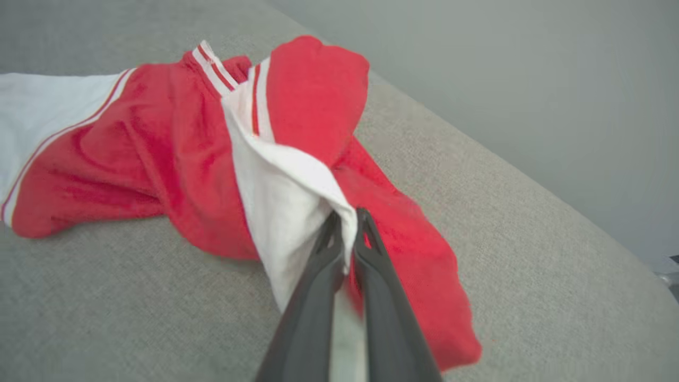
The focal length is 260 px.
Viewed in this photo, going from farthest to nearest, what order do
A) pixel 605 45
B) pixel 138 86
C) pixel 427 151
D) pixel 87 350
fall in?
pixel 605 45
pixel 427 151
pixel 138 86
pixel 87 350

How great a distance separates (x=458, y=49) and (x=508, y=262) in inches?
14.25

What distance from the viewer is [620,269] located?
265 millimetres

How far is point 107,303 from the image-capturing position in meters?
0.155

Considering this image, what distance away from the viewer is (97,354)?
0.145 m

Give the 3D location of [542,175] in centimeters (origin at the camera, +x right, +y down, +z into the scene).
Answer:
(37.7, -2.6, 47.1)

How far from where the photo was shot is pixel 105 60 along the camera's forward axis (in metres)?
0.232

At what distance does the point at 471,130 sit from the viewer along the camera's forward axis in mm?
503

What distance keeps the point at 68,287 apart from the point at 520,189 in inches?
15.65

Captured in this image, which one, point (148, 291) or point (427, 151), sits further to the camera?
point (427, 151)

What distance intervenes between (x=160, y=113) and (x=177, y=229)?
0.084 meters

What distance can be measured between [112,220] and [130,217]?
0.045 ft

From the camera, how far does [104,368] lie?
0.468ft

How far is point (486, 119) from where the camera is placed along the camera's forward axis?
47.3 centimetres

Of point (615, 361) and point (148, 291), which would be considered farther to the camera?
point (615, 361)

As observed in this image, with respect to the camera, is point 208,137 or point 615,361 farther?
point 615,361

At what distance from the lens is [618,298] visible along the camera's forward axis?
0.244 metres

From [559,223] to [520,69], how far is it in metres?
0.253

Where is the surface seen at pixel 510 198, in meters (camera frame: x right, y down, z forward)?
(0.181, 0.009, 0.271)

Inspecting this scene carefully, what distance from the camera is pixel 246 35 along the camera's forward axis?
0.294 meters

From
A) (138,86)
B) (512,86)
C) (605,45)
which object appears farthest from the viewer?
(512,86)

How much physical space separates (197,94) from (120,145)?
64 mm

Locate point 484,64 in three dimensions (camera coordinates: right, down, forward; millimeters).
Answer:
(237, -204, 416)
